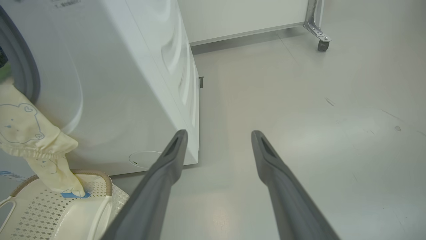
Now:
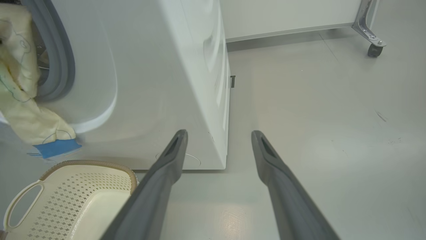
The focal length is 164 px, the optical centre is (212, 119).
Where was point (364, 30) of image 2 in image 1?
[313, 28]
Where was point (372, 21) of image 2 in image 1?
[320, 19]
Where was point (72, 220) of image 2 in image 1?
[49, 234]
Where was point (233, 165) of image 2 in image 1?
[206, 159]
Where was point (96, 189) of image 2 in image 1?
[72, 200]
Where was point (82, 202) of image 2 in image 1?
[59, 215]
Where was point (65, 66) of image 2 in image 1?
[30, 78]
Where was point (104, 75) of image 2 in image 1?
[70, 84]
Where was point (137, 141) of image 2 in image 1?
[110, 145]
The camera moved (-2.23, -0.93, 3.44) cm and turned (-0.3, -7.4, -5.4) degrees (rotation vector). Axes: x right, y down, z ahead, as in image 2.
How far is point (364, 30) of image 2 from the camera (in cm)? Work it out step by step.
Same point in image 1: (313, 28)
Lens distortion: too large to triangulate
Depth ≈ 62.7 cm
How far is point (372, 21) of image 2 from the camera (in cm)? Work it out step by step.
Same point in image 1: (320, 19)
Lens distortion: too large to triangulate
Depth ≈ 64.4 cm
